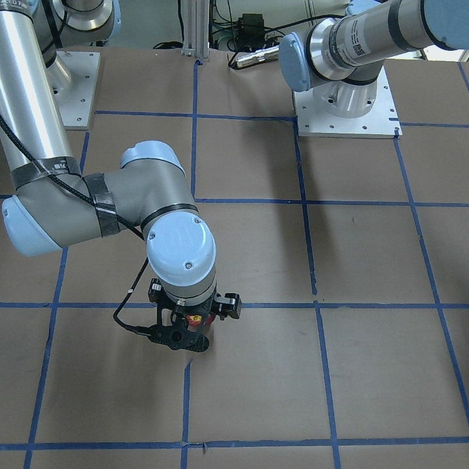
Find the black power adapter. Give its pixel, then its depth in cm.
(249, 29), 222.7 cm
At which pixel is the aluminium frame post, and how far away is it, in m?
(196, 15), 1.094 m
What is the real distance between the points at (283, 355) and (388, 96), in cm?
72.5
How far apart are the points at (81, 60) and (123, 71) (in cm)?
11.0
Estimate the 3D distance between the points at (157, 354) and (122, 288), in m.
0.15
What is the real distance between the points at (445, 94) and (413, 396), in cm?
78.2
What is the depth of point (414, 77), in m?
1.20
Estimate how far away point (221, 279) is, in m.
0.88
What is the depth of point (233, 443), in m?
0.74
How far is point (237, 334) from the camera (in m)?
0.83
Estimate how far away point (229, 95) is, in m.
1.14
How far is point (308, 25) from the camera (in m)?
0.89
